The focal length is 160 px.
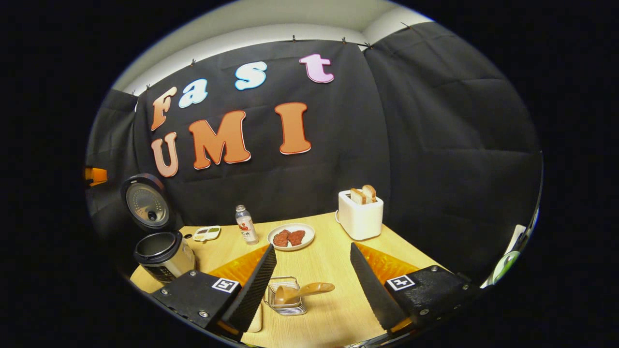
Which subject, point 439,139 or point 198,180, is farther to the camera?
point 198,180

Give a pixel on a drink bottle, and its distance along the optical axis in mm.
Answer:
(245,224), 558 mm

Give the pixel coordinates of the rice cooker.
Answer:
(164, 251)

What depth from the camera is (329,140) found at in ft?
2.62

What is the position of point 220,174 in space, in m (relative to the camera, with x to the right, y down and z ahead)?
(-0.502, -0.017, 0.748)

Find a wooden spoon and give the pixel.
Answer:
(302,291)

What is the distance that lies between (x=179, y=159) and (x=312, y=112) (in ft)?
2.83

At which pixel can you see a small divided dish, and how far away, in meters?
(207, 233), 0.644 meters

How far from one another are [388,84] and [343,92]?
29.2cm

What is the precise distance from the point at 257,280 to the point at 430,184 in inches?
31.95

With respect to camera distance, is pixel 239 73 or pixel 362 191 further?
pixel 239 73

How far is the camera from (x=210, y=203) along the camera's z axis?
769mm

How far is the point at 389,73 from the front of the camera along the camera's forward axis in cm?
62.2

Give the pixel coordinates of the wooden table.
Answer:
(328, 309)

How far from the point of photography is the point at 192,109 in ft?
2.07

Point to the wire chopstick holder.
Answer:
[285, 302]

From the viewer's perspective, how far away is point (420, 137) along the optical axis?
1.974 feet

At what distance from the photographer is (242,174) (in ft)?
2.53

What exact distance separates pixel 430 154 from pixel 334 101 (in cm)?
59.9

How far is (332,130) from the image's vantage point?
0.79 m

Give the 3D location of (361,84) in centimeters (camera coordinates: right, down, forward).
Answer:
(31.2, -64.8, 74.7)

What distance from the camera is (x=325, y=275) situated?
0.36m

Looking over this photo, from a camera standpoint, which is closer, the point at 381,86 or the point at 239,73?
the point at 239,73
